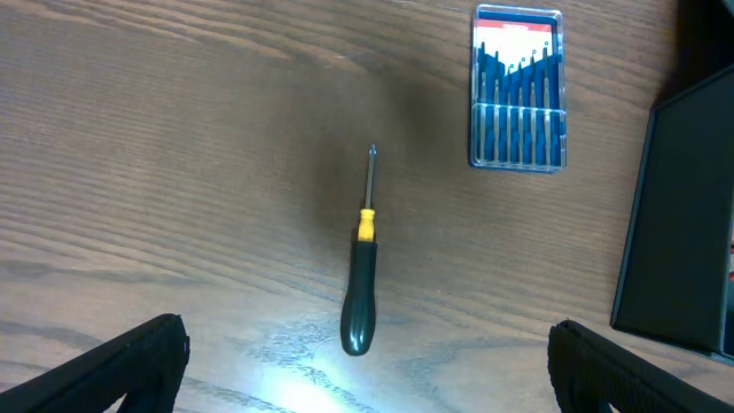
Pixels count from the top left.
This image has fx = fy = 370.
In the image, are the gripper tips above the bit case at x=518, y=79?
No.
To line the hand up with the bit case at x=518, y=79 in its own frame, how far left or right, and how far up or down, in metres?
Shift 0.118 metres to the right and 0.034 metres up.
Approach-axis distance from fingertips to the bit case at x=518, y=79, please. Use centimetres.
Roughly 23.7 centimetres ahead of the tips.
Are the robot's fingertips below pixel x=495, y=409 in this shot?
No.
